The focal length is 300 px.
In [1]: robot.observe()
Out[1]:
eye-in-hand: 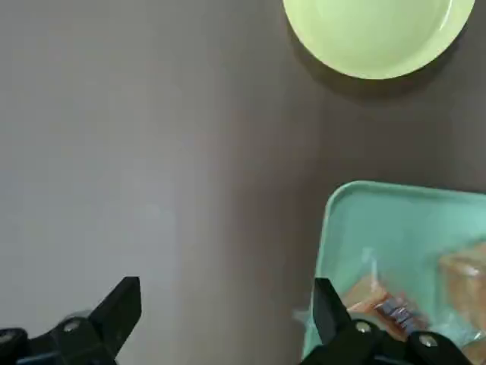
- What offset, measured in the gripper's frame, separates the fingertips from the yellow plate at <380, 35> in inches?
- Right: 5.7 in, up: 7.3 in and forward: 6.6 in.
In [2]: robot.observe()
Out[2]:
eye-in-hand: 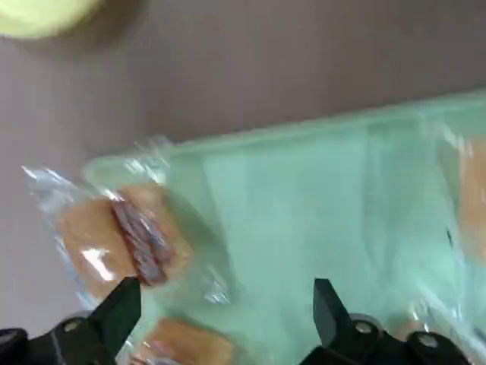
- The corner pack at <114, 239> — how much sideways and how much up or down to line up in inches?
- Left: 3.3 in and up: 0.3 in.
